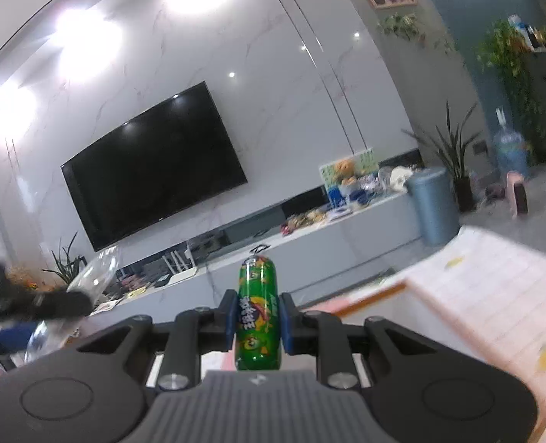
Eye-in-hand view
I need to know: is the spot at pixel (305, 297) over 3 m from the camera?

No

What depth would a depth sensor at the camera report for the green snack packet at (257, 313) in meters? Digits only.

0.1

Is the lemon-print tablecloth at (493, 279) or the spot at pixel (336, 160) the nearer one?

lemon-print tablecloth at (493, 279)

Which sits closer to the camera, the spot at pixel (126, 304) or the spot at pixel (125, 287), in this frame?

spot at pixel (126, 304)

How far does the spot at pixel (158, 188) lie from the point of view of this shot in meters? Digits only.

1.7

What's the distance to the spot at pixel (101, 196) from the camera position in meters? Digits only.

1.6

